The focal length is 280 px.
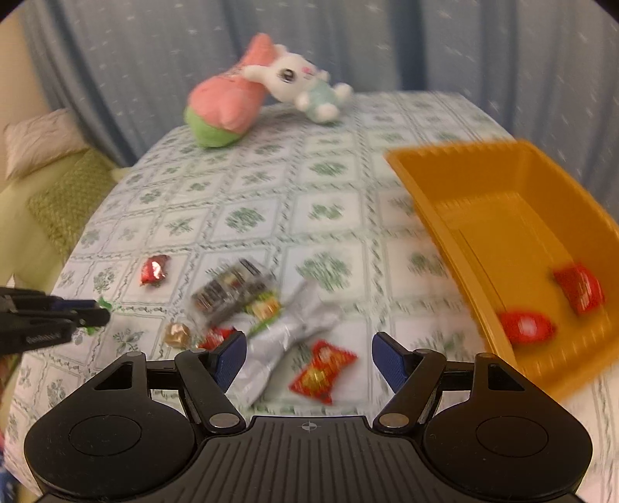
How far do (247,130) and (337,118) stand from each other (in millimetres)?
184

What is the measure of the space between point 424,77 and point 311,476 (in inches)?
33.02

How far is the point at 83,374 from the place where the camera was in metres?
0.235

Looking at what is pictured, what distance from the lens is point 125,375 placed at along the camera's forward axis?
0.074 meters

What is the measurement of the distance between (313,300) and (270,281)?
6.2 centimetres

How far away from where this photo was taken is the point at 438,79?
0.586 m

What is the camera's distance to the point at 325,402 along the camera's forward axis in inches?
7.63

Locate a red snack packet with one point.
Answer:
[323, 371]

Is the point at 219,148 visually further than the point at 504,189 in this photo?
Yes

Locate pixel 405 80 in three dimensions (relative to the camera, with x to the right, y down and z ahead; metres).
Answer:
(0.253, -0.485, 0.606)

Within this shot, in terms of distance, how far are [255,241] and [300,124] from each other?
0.320 metres

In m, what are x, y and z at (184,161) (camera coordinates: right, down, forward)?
(-0.241, -0.208, 0.504)

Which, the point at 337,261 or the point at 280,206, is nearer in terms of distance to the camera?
the point at 337,261

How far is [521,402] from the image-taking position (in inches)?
2.10

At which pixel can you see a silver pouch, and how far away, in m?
[286, 332], 0.214 m

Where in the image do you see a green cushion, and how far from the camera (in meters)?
(65, 201), 0.849 meters

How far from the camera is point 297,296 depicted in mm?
230

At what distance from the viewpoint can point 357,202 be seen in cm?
32.9

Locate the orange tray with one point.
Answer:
(433, 201)

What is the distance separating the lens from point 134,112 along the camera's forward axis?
948 millimetres
